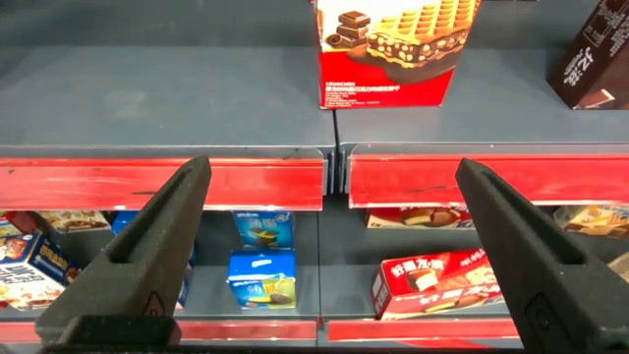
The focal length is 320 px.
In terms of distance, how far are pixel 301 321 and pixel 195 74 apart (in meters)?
0.446

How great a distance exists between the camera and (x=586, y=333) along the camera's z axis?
0.064 m

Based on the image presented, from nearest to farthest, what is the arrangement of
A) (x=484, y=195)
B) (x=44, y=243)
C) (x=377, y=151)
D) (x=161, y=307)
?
(x=161, y=307)
(x=484, y=195)
(x=377, y=151)
(x=44, y=243)

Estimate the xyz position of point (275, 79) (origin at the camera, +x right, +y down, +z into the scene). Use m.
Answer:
(-0.032, -0.085, 0.278)

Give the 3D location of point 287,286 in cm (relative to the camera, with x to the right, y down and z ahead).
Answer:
(-3.8, 16.6, 48.6)

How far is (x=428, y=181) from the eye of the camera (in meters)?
0.228

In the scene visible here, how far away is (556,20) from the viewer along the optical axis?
0.341 metres

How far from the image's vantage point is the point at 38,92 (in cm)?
26.8

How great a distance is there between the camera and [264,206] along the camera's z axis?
0.786 ft

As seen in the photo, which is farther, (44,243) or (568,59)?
(44,243)

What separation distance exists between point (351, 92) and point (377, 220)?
1.454ft

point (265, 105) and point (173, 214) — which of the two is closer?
point (173, 214)

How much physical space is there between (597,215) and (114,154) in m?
0.782

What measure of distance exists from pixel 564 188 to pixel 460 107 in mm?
95

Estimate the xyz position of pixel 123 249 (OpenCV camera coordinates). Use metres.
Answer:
(-0.046, 0.018, 0.078)

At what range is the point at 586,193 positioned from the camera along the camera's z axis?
23.5 cm

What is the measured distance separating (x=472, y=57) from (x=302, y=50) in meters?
0.159

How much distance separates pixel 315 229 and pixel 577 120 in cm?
48.3

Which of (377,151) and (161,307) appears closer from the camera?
(161,307)

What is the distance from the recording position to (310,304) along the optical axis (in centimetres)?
56.8

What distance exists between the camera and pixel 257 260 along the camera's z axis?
1.563 ft

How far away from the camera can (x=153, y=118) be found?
0.247 meters

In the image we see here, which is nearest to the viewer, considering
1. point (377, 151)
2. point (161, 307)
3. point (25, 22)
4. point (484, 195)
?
point (161, 307)
